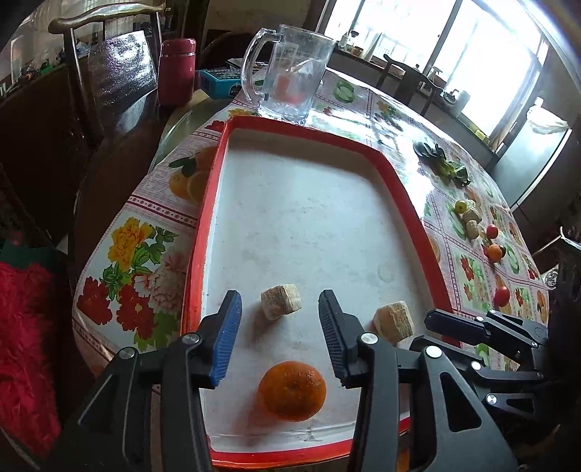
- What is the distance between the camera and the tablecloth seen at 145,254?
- The camera is 14.5 cm from the tablecloth seen at 145,254.
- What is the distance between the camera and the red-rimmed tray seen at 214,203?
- The camera is 16.8 cm from the red-rimmed tray seen at 214,203.
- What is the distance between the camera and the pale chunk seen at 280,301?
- The camera is 12.6 cm from the pale chunk seen at 280,301.
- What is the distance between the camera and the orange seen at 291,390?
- The camera is 9.2 cm from the orange seen at 291,390.
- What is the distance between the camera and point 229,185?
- The camera is 20.0 cm from point 229,185.
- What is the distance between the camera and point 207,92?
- The camera is 31.6 cm from point 207,92.
